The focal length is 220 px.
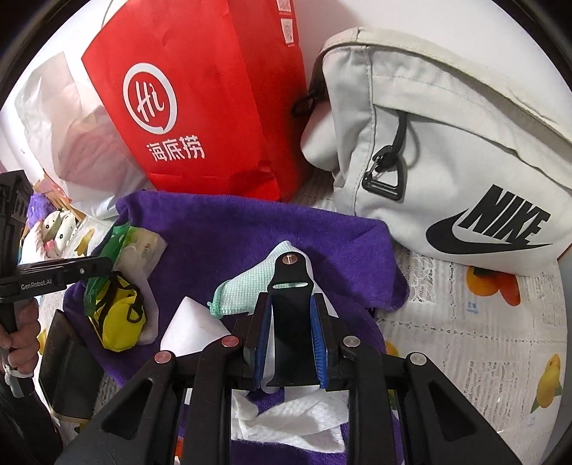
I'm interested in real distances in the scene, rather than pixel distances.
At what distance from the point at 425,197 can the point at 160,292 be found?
0.849 ft

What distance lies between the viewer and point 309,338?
0.367 feet

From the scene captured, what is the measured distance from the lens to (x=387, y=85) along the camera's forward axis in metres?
0.107

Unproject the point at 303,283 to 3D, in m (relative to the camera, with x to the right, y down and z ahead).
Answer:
(0.008, 0.024, 0.129)

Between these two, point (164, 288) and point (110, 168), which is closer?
point (164, 288)

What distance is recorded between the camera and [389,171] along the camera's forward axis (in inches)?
5.60

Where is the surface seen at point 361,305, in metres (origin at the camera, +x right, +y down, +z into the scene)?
(0.047, 0.041, 0.137)

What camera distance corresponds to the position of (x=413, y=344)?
0.473ft

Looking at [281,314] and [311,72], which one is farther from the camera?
[311,72]

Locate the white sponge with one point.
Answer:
[190, 329]

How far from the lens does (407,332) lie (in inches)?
5.95

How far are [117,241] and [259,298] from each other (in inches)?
8.09

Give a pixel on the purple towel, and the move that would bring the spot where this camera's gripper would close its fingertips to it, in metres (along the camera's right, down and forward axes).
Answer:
[232, 229], offset (-0.062, -0.051, 0.098)

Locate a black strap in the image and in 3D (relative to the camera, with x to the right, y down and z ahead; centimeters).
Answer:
(291, 283), at (0.1, 2.4, 13.0)

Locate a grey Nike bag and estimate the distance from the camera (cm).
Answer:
(447,143), 10.5 cm

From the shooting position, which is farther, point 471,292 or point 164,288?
point 164,288

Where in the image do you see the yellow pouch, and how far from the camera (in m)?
(118, 315), 0.153 m

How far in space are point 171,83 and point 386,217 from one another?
0.213 metres

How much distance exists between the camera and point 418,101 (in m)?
0.101

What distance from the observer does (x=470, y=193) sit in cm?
11.2

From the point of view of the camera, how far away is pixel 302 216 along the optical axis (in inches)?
7.48

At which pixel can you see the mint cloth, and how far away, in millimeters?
(247, 286), 157 millimeters
